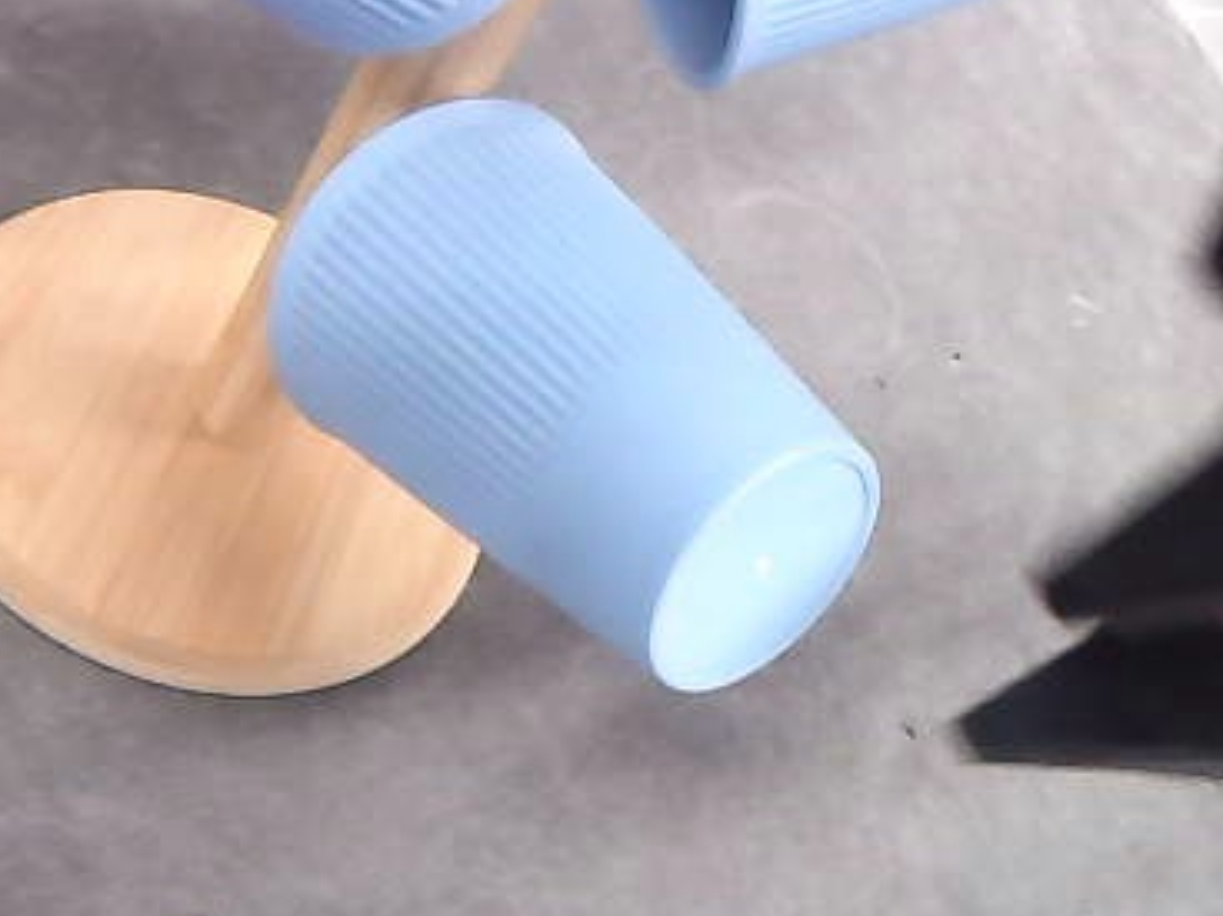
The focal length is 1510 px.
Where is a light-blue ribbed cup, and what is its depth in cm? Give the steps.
Location: (488, 321)
Edges: (337, 172), (799, 634)
Span in pixels = sqrt((799 - 337)^2 + (634 - 172)^2) = 653 px
Physical span ≈ 12.8 cm
Distance = focal length * physical span / span in pixels = 1510 * 12.8 / 653 = 29.6 cm
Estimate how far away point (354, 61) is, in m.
0.511
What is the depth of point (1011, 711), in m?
0.303
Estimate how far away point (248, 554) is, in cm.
38.5
